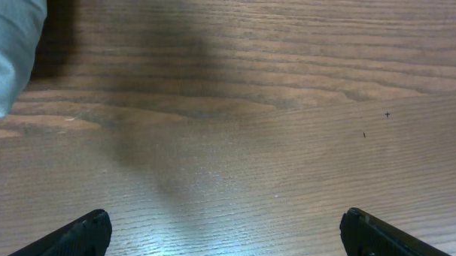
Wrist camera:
So is the cloth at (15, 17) left of the fingers, or right of them?
=> left
What is the depth gap between the gripper fingertips and the cloth, along the approach direction only? A rough figure will do.
=> 0.08 m
Operator here: in the gripper camera, should I jog up or down to aim at the cloth?
=> up
